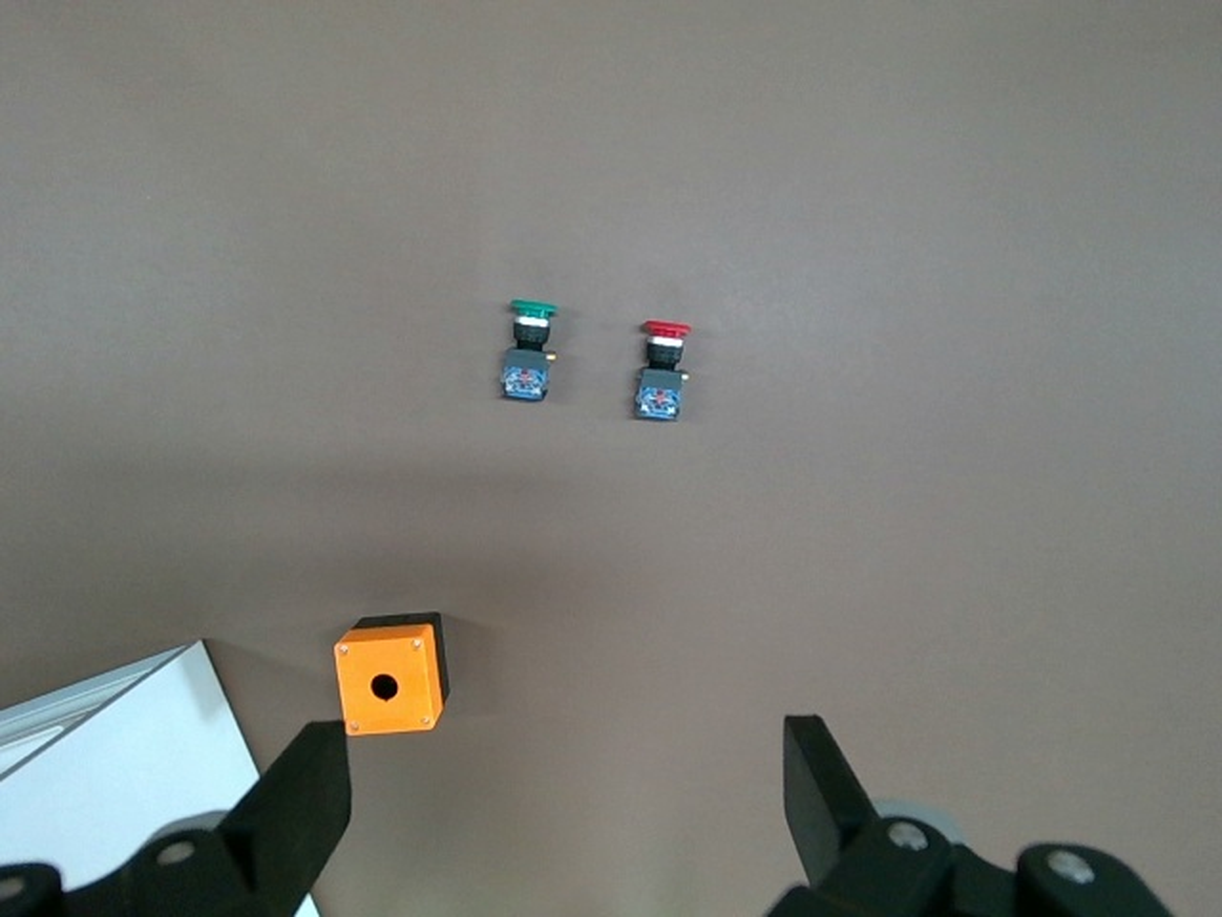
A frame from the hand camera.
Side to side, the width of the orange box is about 84 millimetres.
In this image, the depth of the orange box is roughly 591 millimetres.
